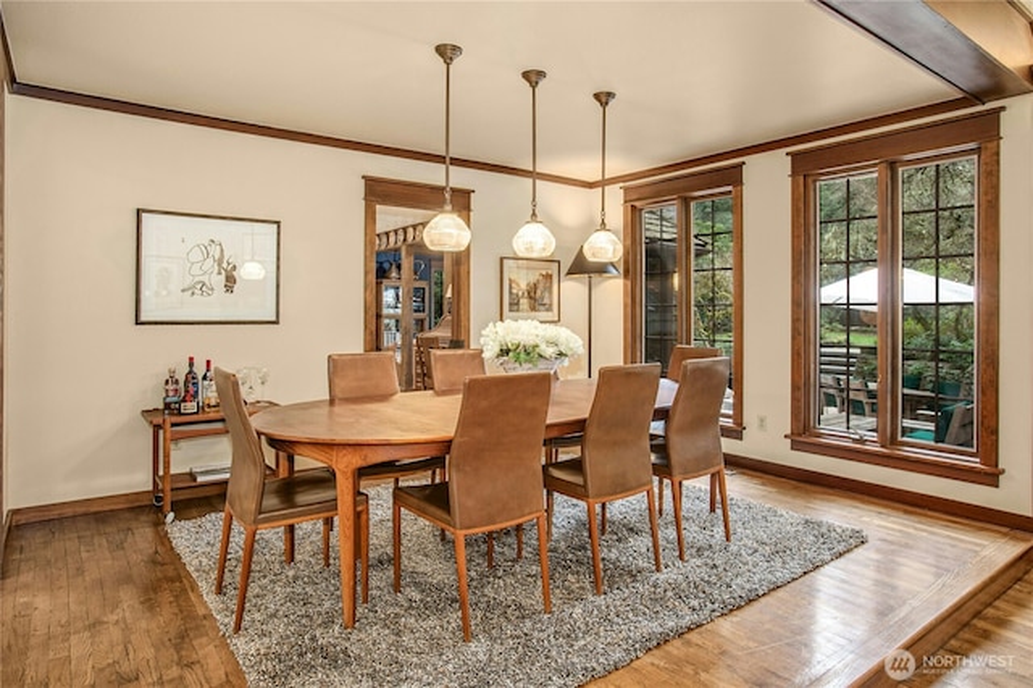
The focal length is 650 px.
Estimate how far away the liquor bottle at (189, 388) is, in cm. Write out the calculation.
Opposite edges: (192, 356), (184, 414)
Real span ~ 34.9 cm
Apparent span = sqrt((192 - 184)**2 + (414 - 356)**2) = 59 px
Distance = focal length * real span / apparent span = 650 * 34.9 / 59 = 384.5 cm
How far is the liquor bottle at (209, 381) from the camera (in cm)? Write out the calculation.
Opposite edges: (206, 359), (210, 408)
Real span ~ 29.6 cm
Apparent span = sqrt((210 - 206)**2 + (408 - 359)**2) = 49 px
Distance = focal length * real span / apparent span = 650 * 29.6 / 49 = 392.7 cm
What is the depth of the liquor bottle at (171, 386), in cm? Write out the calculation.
Opposite edges: (171, 366), (171, 412)
Real span ~ 27.1 cm
Apparent span = 412 - 366 = 46 px
Distance = focal length * real span / apparent span = 650 * 27.1 / 46 = 382.9 cm
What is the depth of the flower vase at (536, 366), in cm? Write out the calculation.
Opposite edges: (499, 365), (564, 364)
Real span ~ 34.4 cm
Apparent span = sqrt((564 - 499)**2 + (365 - 364)**2) = 65 px
Distance = focal length * real span / apparent span = 650 * 34.4 / 65 = 344.0 cm
